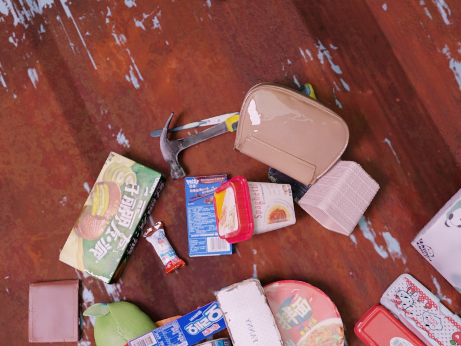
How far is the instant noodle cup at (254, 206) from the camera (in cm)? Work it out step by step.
Endpoints: (214, 211), (294, 211)
Real span ≈ 14.8 cm
Span in the image = 294 − 214 = 80 px
Focal length ≈ 540 px
Depth = focal length × real span ÷ span in the image = 540 × 14.8 ÷ 80 = 99.9 cm
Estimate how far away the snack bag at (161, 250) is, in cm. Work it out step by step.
Endpoints: (150, 226), (176, 269)
Real span ≈ 9.7 cm
Span in the image = √((176 − 150)² + (269 − 226)²) = 50 px
Depth = focal length × real span ÷ span in the image = 540 × 9.7 ÷ 50 = 104.8 cm
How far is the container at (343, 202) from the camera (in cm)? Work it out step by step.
Endpoints: (363, 169), (318, 223)
Real span ≈ 13.0 cm
Span in the image = √((363 − 318)² + (223 − 169)²) = 70 px
Depth = focal length × real span ÷ span in the image = 540 × 13.0 ÷ 70 = 100.3 cm
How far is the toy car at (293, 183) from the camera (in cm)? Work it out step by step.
Endpoints: (267, 172), (306, 192)
Real span ≈ 8.4 cm
Span in the image = √((306 − 267)² + (192 − 172)²) = 44 px
Depth = focal length × real span ÷ span in the image = 540 × 8.4 ÷ 44 = 103.1 cm
